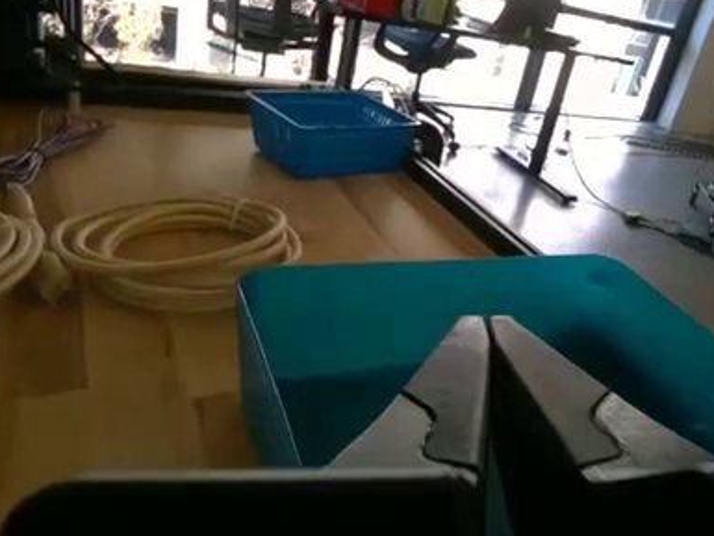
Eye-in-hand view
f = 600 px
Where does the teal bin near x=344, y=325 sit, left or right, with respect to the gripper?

Left.

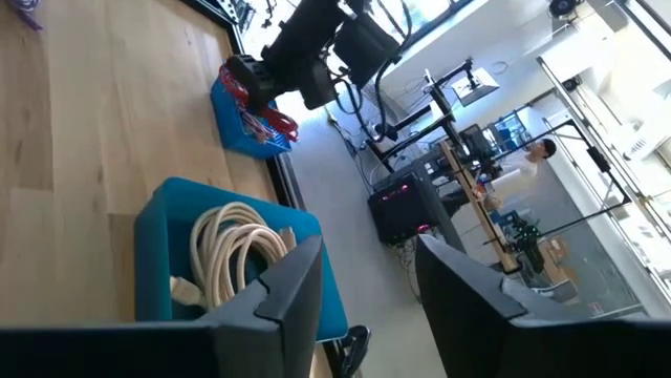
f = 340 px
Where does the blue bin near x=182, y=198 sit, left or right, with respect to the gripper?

Left.

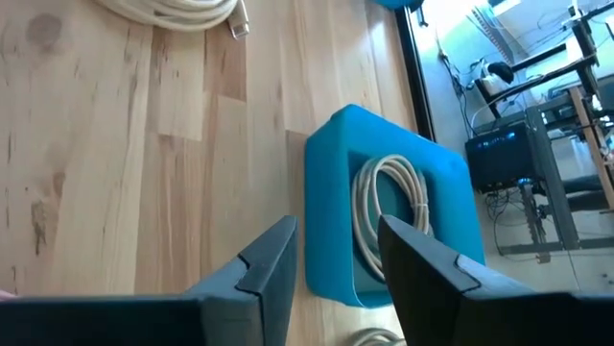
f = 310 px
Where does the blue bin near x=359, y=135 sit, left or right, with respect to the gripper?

Right.

